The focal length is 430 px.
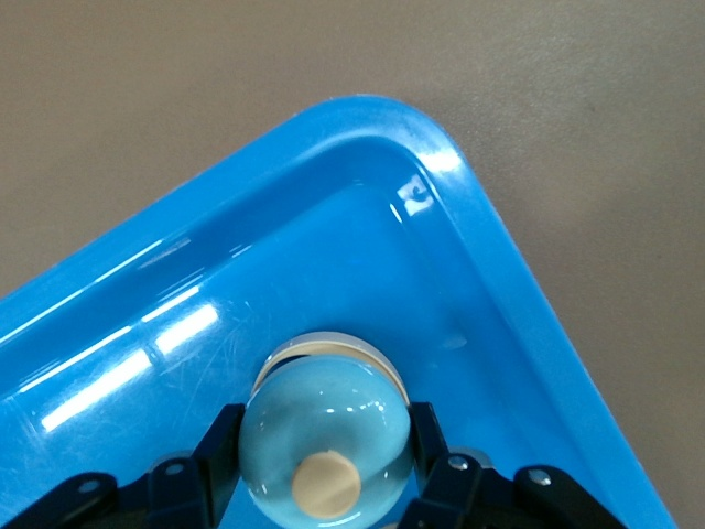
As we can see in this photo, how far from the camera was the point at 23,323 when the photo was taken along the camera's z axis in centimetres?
13.3

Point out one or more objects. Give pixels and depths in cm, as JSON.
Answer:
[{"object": "blue bell", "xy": [321, 423], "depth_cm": 12.5}]

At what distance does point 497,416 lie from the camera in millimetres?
162

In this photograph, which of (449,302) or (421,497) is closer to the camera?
(421,497)

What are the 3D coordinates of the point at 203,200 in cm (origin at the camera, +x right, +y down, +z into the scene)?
(-4.6, -2.0, 13.0)

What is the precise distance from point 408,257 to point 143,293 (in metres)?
0.097

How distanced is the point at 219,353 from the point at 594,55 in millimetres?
182

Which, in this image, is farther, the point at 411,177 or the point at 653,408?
the point at 653,408

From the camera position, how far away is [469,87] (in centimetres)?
16.0

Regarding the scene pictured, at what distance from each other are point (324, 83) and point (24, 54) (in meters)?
0.120

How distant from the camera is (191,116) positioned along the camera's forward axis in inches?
6.53

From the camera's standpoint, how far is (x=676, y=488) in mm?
166

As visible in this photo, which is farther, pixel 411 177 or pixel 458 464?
pixel 411 177

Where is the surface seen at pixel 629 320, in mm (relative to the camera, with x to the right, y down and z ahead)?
(106, 21, 163)

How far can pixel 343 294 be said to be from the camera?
16.3cm

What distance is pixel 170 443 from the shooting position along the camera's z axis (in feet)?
0.557

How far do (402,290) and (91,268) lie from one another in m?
0.104

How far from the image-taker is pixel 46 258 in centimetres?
17.1
